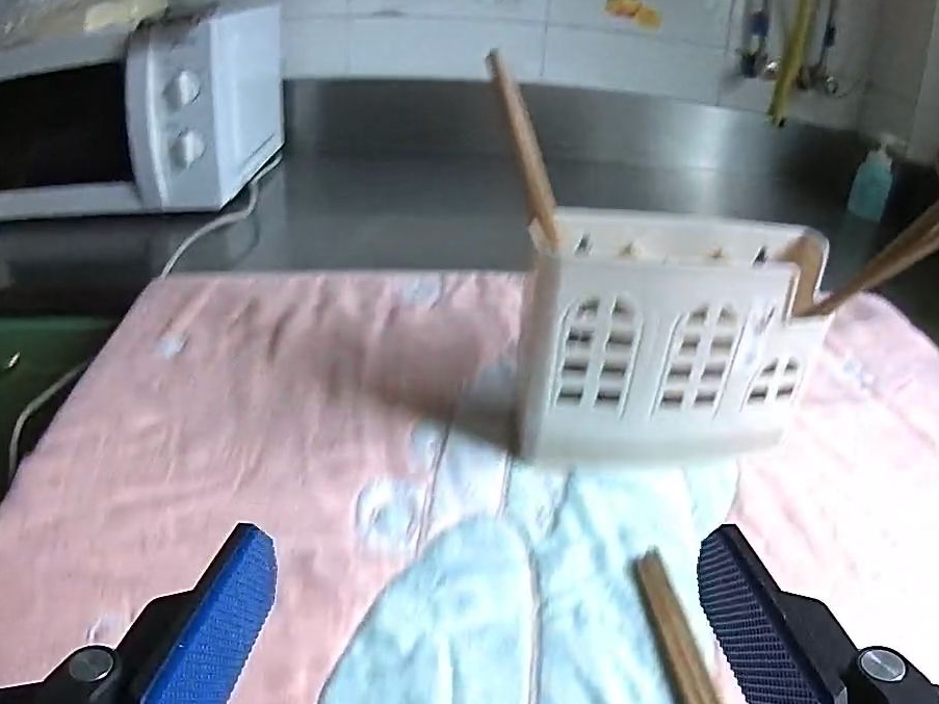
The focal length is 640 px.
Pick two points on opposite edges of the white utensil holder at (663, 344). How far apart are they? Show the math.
Real size ≈ 15.5 cm
Edge pixels: (668, 462), (681, 217)
Size in pixels = sqrt((681 - 668)^2 + (462 - 217)^2) = 245 px
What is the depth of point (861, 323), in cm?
59.0
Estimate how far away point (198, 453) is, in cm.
37.7
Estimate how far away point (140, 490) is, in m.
0.344
